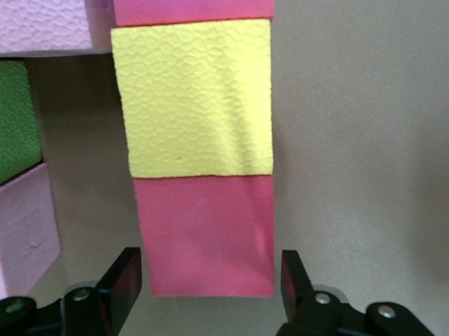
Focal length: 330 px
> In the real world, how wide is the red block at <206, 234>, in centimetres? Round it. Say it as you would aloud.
six centimetres
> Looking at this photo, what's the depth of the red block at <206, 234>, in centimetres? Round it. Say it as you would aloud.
fourteen centimetres
